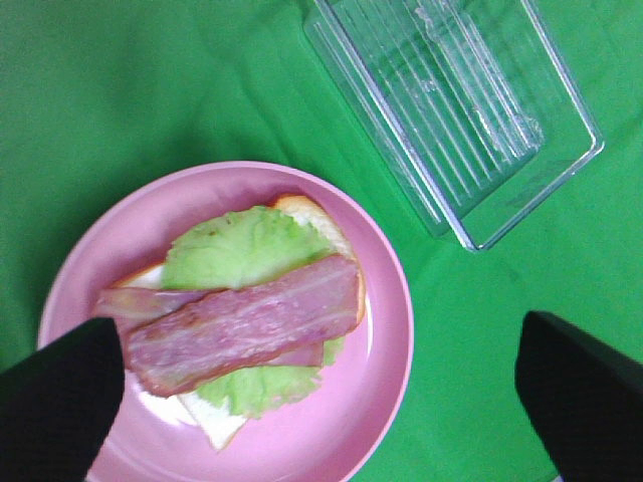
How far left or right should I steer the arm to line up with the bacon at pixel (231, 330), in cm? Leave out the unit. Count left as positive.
+4.7

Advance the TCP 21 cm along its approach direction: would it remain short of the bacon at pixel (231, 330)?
No

